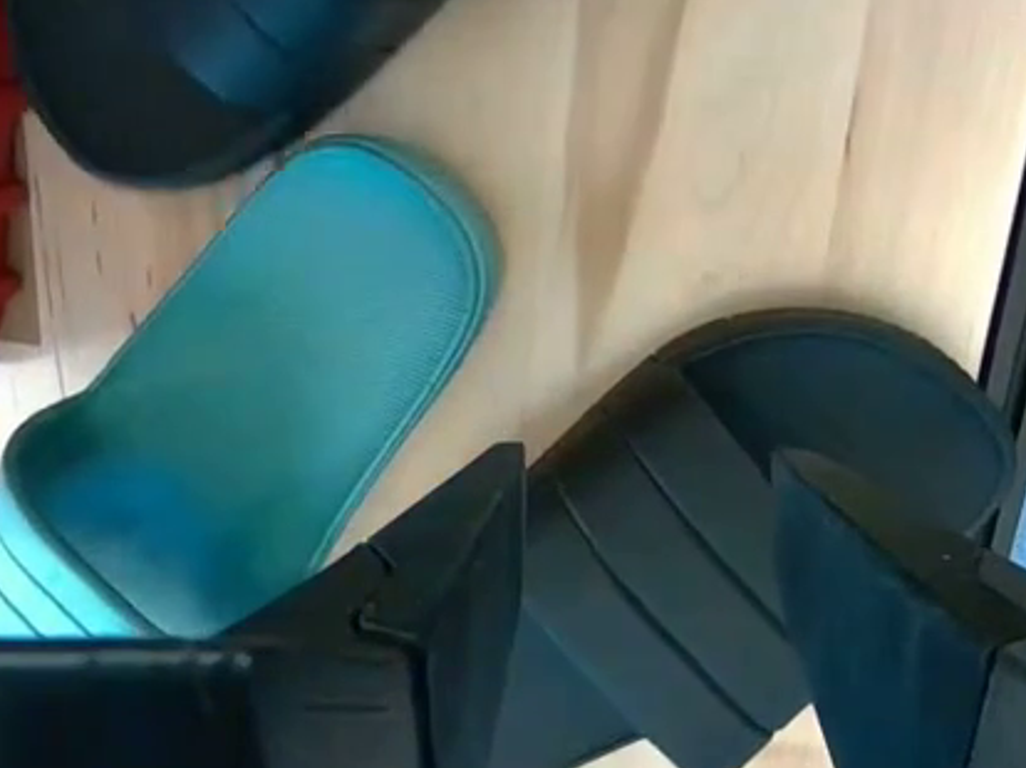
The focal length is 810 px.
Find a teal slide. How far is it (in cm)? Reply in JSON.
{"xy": [236, 439], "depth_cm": 25.5}
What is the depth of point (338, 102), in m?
0.24
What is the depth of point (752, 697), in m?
0.23
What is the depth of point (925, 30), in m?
0.23
